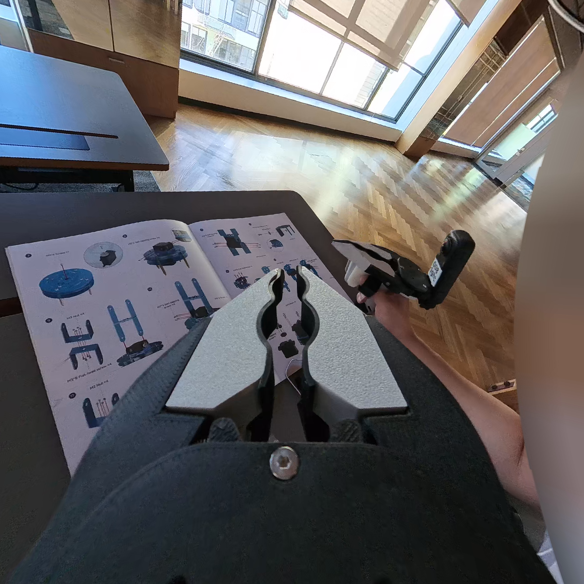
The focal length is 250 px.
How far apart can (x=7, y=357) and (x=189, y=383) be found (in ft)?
0.922

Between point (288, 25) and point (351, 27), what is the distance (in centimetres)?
98.4

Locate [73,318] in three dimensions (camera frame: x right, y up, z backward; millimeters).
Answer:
(-233, -28, -262)

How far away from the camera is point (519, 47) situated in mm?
4636

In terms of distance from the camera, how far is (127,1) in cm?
169.7

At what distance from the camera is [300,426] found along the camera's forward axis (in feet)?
0.972

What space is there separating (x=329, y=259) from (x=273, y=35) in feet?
12.530

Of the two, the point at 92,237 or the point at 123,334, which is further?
the point at 92,237

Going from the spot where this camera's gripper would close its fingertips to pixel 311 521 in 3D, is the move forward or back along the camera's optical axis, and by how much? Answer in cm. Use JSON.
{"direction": "back", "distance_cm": 11.0}

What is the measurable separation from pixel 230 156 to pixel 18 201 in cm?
256.3

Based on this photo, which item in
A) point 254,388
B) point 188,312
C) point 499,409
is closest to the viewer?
point 254,388

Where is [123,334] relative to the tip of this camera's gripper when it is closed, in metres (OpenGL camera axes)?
(-0.185, -0.061, -0.118)

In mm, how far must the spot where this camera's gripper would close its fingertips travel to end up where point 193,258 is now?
247

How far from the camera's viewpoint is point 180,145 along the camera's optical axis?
7.442 feet

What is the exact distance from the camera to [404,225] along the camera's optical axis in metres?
3.394

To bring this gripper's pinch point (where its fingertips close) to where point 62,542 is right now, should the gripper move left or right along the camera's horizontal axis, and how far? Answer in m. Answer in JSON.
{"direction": "left", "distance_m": 0.040}

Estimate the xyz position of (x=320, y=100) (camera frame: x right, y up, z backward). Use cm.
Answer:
(45.4, 305.7, -391.1)

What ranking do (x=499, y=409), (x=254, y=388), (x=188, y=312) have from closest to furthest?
1. (x=254, y=388)
2. (x=188, y=312)
3. (x=499, y=409)

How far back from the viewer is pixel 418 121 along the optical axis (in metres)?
4.991

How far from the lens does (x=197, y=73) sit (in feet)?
8.290

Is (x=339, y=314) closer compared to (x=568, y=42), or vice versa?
(x=339, y=314)

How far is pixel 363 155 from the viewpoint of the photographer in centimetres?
427.4

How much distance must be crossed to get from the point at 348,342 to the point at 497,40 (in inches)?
259.41

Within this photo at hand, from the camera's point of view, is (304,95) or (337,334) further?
(304,95)

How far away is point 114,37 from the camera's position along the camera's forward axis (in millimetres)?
1794

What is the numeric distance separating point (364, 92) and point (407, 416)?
18.418ft

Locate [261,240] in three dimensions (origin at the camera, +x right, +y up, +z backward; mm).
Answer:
(-56, 95, -451)
